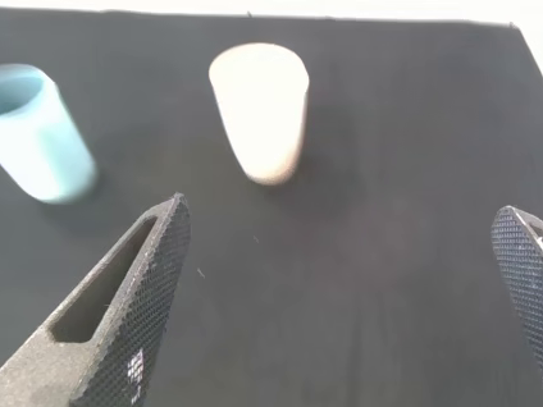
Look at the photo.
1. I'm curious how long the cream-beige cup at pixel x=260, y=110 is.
12.6 cm
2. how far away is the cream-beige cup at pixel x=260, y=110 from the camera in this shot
33.9 cm
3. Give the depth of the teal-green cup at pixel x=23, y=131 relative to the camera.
32.9 cm
